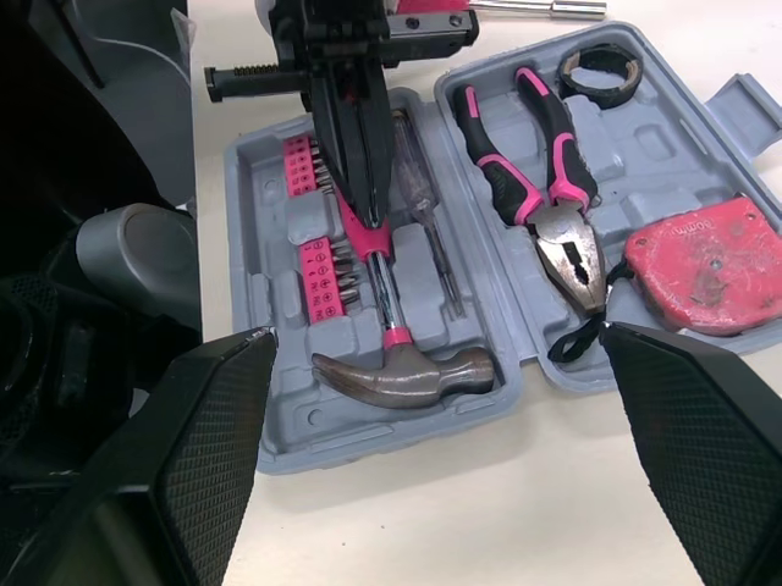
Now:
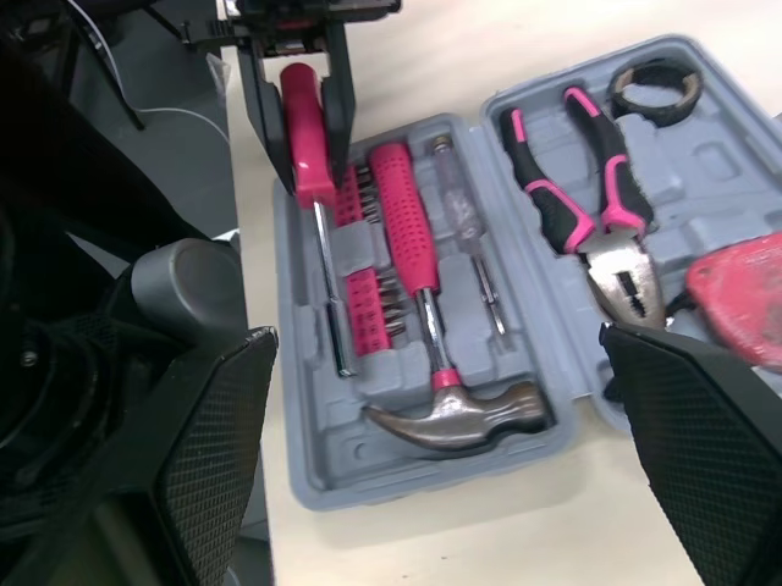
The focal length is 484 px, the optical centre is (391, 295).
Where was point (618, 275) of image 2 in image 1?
[564, 245]
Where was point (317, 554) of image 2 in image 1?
[269, 518]
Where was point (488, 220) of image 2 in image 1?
[441, 193]
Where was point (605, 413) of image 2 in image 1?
[551, 373]
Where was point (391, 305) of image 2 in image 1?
[345, 274]
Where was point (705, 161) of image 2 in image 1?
[644, 142]
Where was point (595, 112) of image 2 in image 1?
[545, 92]
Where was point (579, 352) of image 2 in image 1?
[527, 316]
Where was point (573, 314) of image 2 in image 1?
[522, 281]
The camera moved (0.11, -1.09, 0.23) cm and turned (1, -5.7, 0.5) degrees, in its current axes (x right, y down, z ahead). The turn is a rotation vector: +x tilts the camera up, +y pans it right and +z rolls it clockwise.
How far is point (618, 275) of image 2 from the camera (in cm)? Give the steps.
Match in image 1: (564, 245)
Lens distortion: small
Corrected for the turn = (564, 245) rotated by (-1, 5.7, -0.5) degrees = (620, 250)
Shift in y = 250 - 275 = -25 px
Pixels from centre = 250 - 295 = -45 px
Depth = (focal length × move down - pixels from centre × move ahead) / shift = (484 × (-1.09) - (-45) × 0.23) / (-25) = (-527.56 - (-10.35)) / (-25) = -517.21 / (-25) = 20.7 cm
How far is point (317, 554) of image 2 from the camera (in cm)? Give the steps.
Match in image 1: (269, 518)
Lens distortion: small
Corrected for the turn = (269, 518) rotated by (-1, 5.7, -0.5) degrees = (320, 525)
Shift in y = 525 - 554 = -29 px
Pixels from centre = 525 - 295 = 230 px
Depth = (focal length × move down - pixels from centre × move ahead) / shift = (484 × (-1.09) - 230 × 0.23) / (-29) = (-527.56 - 52.9) / (-29) = -580.46 / (-29) = 20.0 cm
